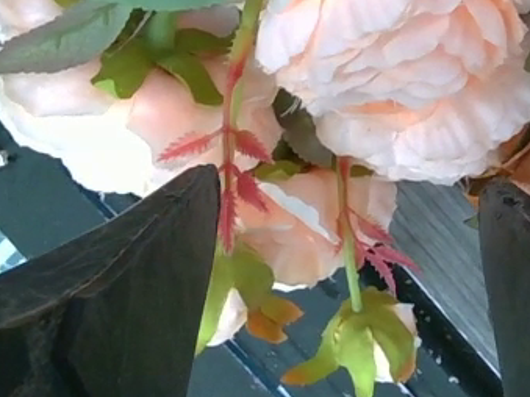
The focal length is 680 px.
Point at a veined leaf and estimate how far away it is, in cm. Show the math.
Position in the image: (53, 49)
Opposite edges: (10, 72), (129, 6)
Apparent span = √((129 − 10)² + (72 − 6)²) = 136 px
True span ≈ 3.1 cm
Depth = focal length × true span / apparent span = 680 × 3.1 / 136 = 15.5 cm
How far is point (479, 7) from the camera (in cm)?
13.4
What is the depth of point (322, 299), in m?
0.242
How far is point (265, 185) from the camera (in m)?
0.177
